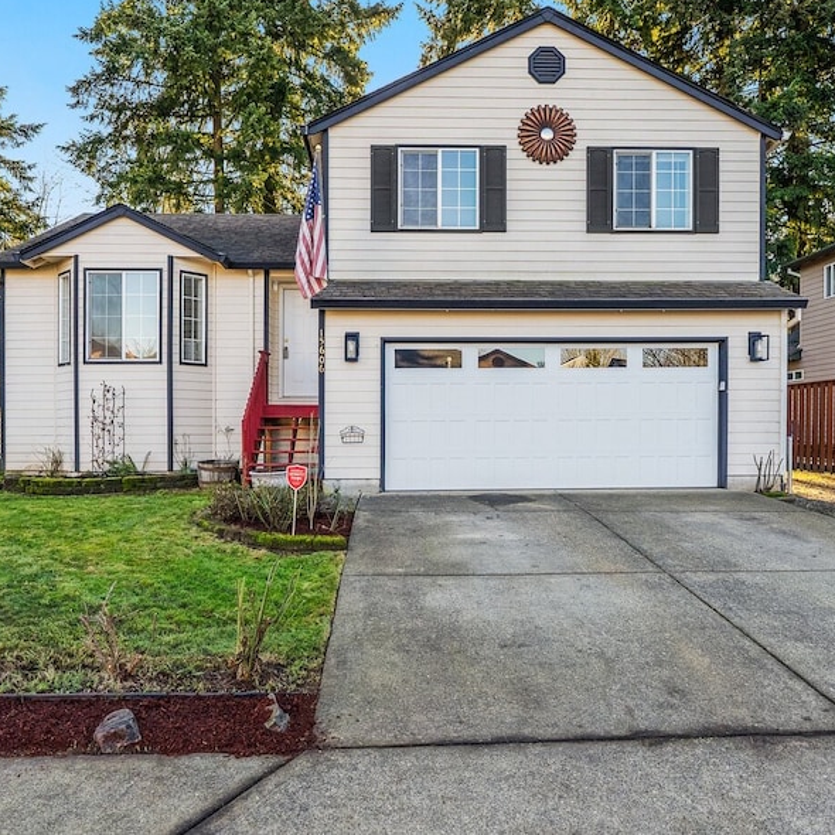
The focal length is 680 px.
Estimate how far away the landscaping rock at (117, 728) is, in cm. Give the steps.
Opposite edges: (93, 741), (138, 723)
Actual size ≈ 21.8 cm
Apparent size = √((138 - 93)² + (741 - 723)²) = 48 px
Depth = focal length × actual size / apparent size = 680 × 21.8 / 48 = 308.8 cm
